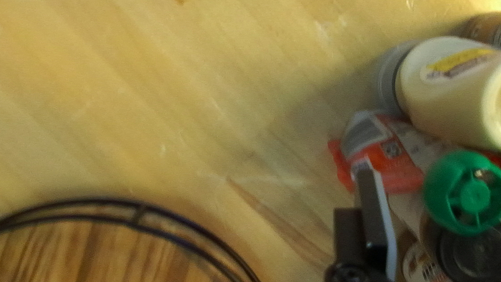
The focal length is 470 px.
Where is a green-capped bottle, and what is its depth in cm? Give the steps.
Location: (466, 192)
Edge pixels: (443, 227), (488, 160)
Span in pixels = √((488 − 443)² + (227 − 160)²) = 81 px
Actual span ≈ 3.1 cm
Distance = focal length × actual span / span in pixels = 470 × 3.1 / 81 = 18.0 cm
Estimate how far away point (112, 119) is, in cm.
29.2
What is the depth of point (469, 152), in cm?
18.2
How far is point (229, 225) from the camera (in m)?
0.317
